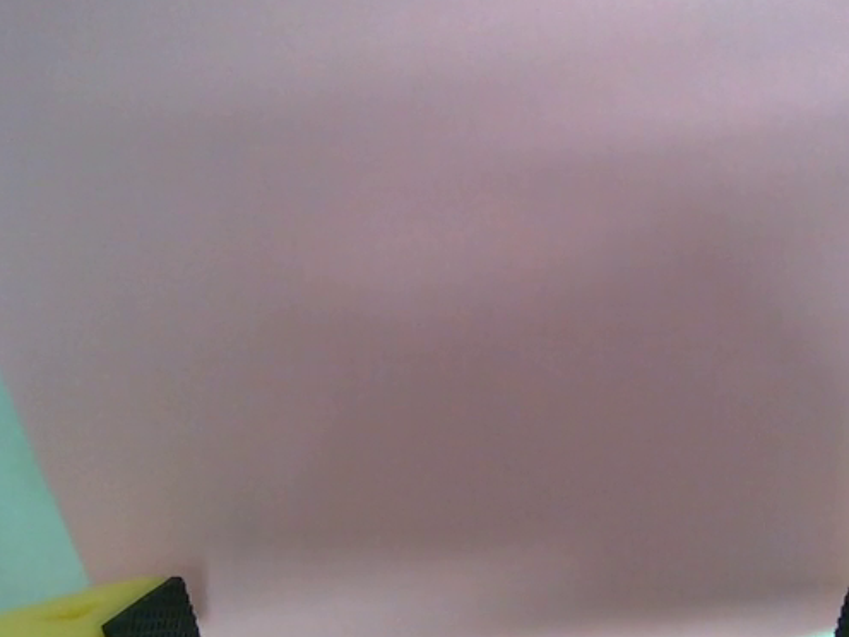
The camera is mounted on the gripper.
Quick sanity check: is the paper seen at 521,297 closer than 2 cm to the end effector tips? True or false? False.
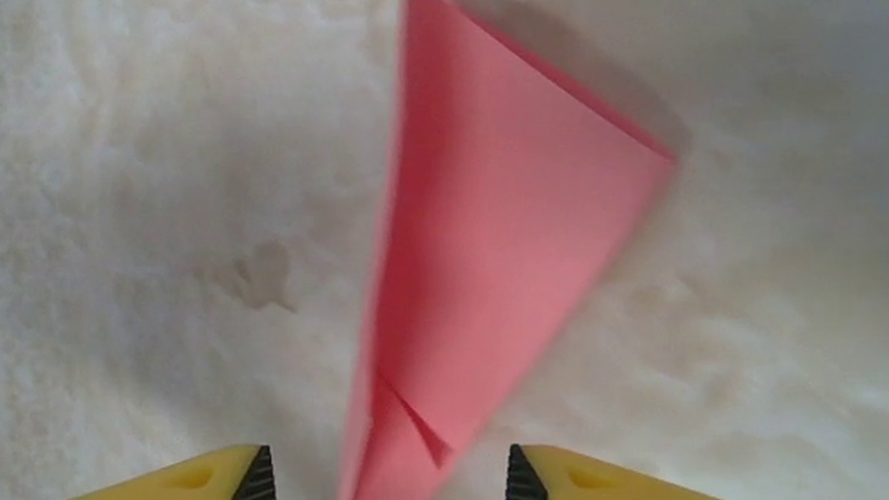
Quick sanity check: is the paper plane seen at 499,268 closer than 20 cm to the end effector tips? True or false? True.
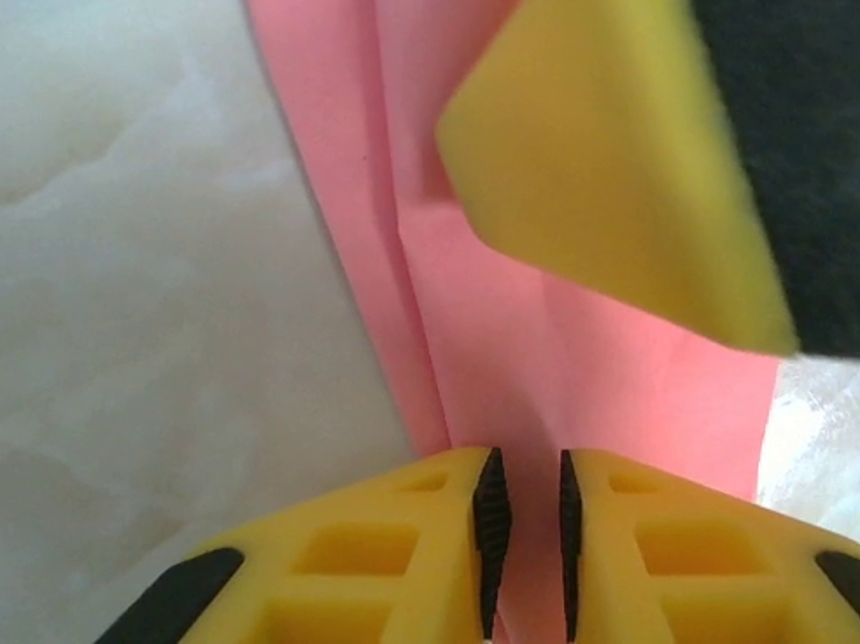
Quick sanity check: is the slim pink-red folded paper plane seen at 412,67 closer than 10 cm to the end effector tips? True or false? True.
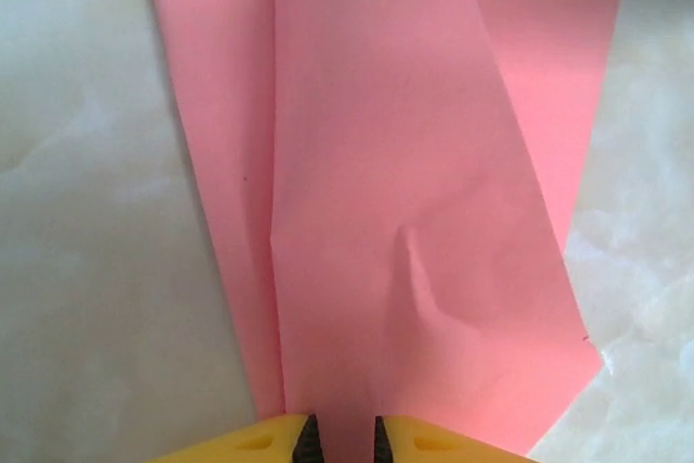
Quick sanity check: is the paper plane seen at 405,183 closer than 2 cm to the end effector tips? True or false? False.
